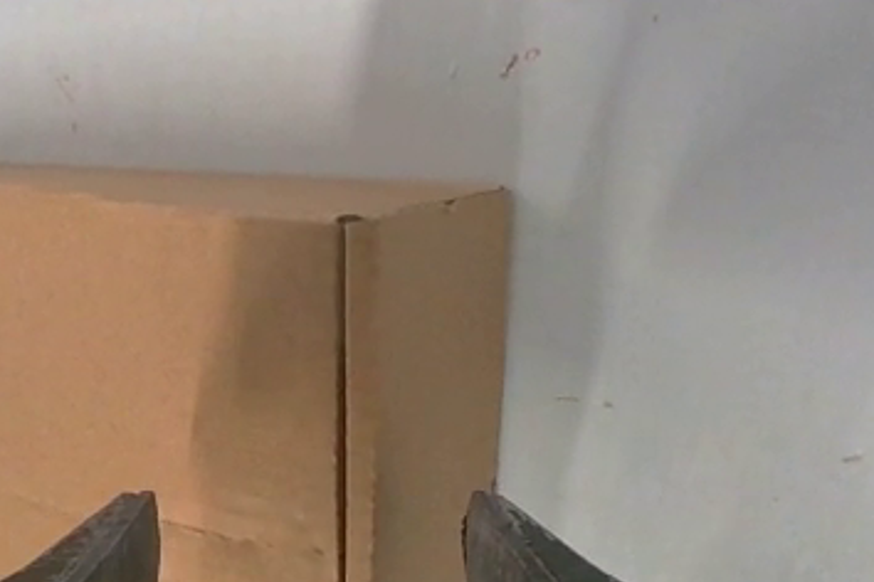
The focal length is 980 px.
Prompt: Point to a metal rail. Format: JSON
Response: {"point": null}

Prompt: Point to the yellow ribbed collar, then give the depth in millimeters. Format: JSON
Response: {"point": null, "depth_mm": null}

Prompt: Point to the box, then give the depth in millimeters. Format: JSON
Response: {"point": [109, 447], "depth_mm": 192}

